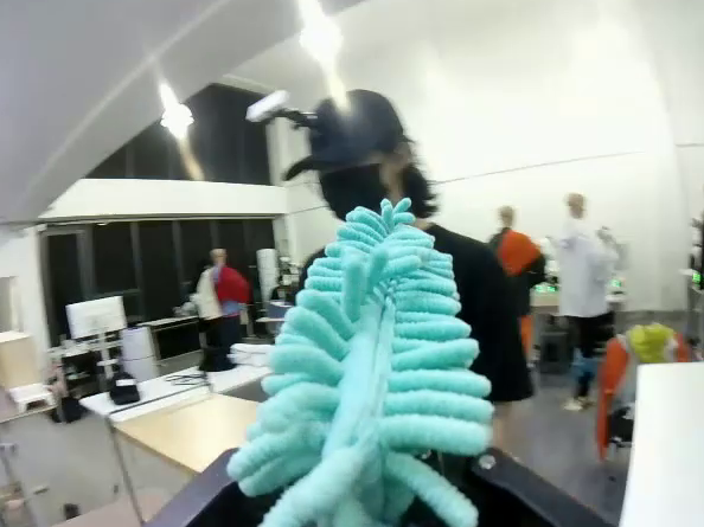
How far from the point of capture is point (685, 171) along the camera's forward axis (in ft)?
14.711

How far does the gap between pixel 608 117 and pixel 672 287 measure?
252.8cm

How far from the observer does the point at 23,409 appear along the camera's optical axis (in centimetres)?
151.9

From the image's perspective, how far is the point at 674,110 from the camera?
440.6cm

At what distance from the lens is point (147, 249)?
6.228m

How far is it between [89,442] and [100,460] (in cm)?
48.7

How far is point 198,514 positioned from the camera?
3.15 inches

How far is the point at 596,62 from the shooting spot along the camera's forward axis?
4.722 m

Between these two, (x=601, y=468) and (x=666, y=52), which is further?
(x=666, y=52)

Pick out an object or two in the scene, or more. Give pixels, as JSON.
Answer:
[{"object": "duster", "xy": [370, 374]}]

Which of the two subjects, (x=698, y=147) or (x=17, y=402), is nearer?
(x=17, y=402)

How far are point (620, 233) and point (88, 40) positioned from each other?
6.076 meters

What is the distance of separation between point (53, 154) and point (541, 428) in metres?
4.209

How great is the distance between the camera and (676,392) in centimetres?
102.9

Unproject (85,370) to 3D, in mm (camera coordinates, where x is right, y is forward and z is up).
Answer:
(-3046, 4102, -1190)

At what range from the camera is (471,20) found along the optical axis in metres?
5.265

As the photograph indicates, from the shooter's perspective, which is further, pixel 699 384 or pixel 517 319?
pixel 699 384

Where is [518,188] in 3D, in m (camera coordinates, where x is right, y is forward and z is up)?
(2.299, 5.539, 1.047)
